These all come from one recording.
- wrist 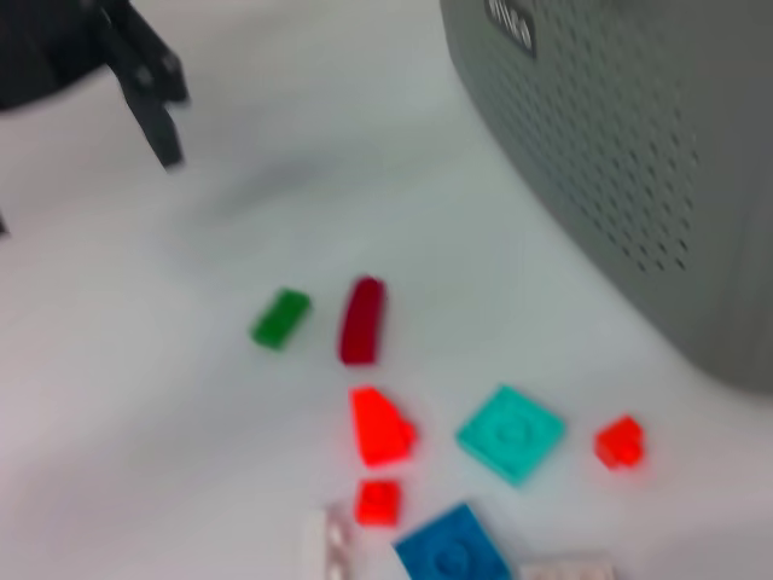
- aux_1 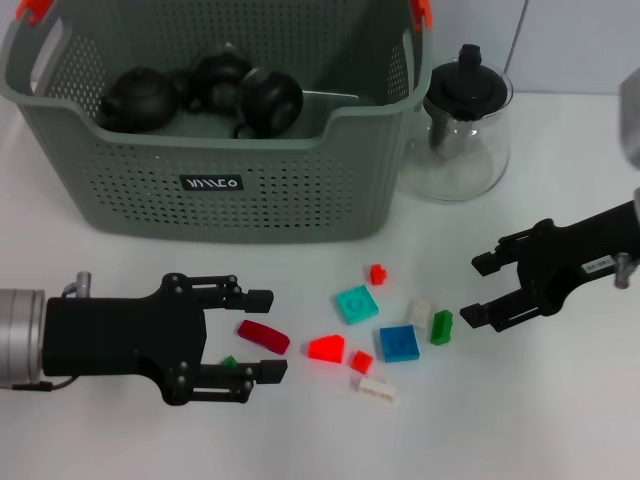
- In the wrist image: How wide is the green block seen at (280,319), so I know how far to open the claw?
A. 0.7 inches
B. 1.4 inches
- A.
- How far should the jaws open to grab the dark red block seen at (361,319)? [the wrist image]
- 0.7 inches
